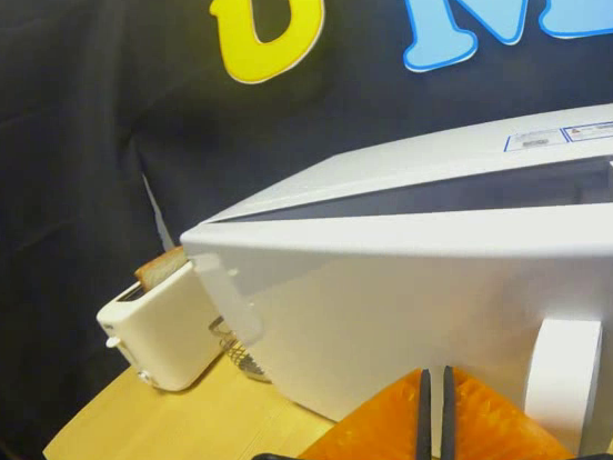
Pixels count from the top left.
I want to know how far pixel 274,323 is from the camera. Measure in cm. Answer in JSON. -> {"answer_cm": 24.1}
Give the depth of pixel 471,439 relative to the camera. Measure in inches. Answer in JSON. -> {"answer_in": 3.2}
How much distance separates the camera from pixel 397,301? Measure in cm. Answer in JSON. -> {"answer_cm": 13.8}
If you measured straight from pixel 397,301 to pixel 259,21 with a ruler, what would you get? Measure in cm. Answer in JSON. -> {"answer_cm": 70.6}
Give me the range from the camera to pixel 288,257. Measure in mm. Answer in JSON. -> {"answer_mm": 180}
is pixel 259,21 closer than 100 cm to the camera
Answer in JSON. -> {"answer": true}
